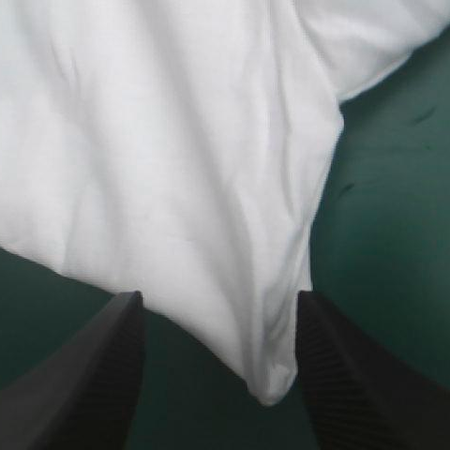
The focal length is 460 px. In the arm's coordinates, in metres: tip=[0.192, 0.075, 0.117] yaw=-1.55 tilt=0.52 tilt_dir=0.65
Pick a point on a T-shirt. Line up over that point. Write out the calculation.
T-shirt: at (135, 144)
Where the gripper would land: (246, 305)
Error right in the image ≈ -0.048 m
Error up in the image ≈ 0.057 m
Image right, in the arm's axes = (cos(yaw), sin(yaw)) = (cos(-1.55), sin(-1.55)) = (0.021, -1.000)
Image up, in the arm's axes = (-sin(yaw), cos(yaw)) = (1.000, 0.021)
Move = error right · image right + error up · image up = -0.048 · (0.021, -1.000) + 0.057 · (1.000, 0.021) = (0.056, 0.049) m
Target = tip + move = (0.192, 0.075) + (0.056, 0.049) = (0.248, 0.124) m
Distance to move = √(0.056² + 0.049²) = 0.074 m
Lined up to begin with (within 0.02 m)? 0.074 ≥ 0.02, so no
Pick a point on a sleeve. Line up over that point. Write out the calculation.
Sleeve: at (363, 39)
Where the gripper would land: (246, 305)
Error right in the image ≈ 0.036 m
Error up in the image ≈ 0.089 m
Image right, in the arm's axes = (cos(yaw), sin(yaw)) = (cos(-1.55), sin(-1.55)) = (0.021, -1.000)
Image up, in the arm's axes = (-sin(yaw), cos(yaw)) = (1.000, 0.021)
Move = error right · image right + error up · image up = 0.036 · (0.021, -1.000) + 0.089 · (1.000, 0.021) = (0.090, -0.034) m
Target = tip + move = (0.192, 0.075) + (0.090, -0.034) = (0.282, 0.041) m
Distance to move = √(0.090² + (-0.034)²) = 0.096 m
Lined up to begin with (within 0.02 m)? 0.096 ≥ 0.02, so no
